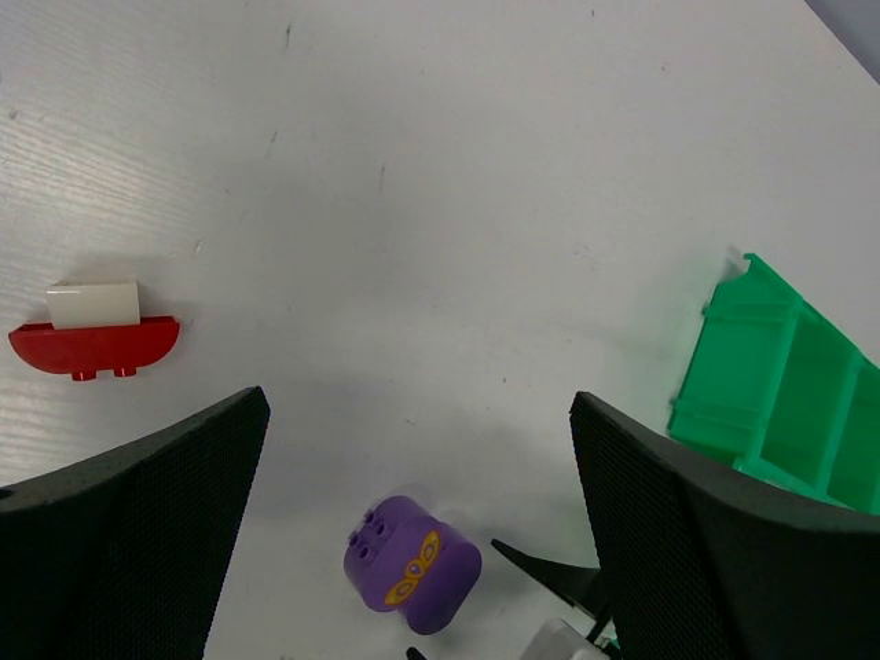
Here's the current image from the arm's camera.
Operator: width of the purple lego at [410, 564]? Roughly is fine.
Robot: 80 mm
Operator: Is the purple lego at [410, 564] nearer to the camera than the green tray at [814, 413], or the other way round?
Robot: the purple lego
